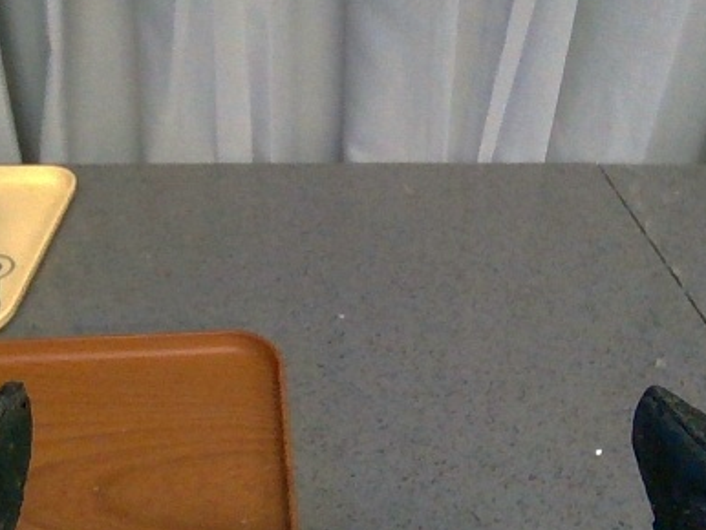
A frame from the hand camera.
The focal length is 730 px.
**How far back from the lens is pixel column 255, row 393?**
Roughly 0.431 meters from the viewpoint.

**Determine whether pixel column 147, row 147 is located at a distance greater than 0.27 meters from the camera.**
Yes.

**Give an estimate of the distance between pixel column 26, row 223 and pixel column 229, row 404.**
Estimated: 0.269 meters.

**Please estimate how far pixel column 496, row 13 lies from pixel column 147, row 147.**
About 0.328 meters.

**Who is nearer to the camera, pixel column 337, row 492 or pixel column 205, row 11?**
Pixel column 337, row 492 is closest.

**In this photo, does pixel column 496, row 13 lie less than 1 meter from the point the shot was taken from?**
Yes.

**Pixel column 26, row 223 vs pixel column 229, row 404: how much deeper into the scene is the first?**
0.147 meters more distance.

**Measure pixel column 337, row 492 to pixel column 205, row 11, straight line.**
About 0.393 meters apart.

